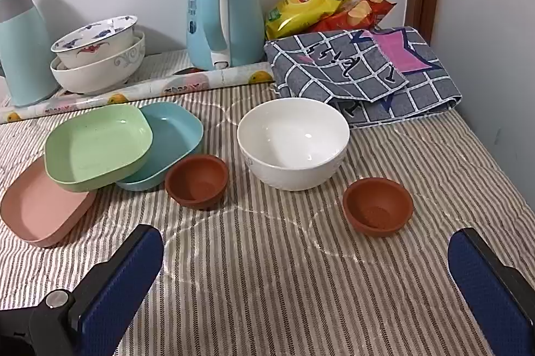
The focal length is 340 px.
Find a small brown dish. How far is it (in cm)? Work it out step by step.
Location: (376, 204)
Edges: (342, 207), (413, 207)
Size in the image = 413 - 342 = 71 px
Real size ≈ 7.2 cm
Depth = focal length · real size / size in the image = 340 · 7.2 / 71 = 34.5 cm
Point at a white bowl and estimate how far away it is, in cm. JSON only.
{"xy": [292, 141], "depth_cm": 40.6}
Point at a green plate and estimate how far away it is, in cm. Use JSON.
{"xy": [91, 151], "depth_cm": 36.9}
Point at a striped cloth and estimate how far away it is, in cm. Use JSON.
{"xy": [282, 332], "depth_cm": 24.6}
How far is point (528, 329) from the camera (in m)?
0.056
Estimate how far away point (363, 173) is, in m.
0.393
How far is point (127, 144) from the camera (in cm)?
38.0
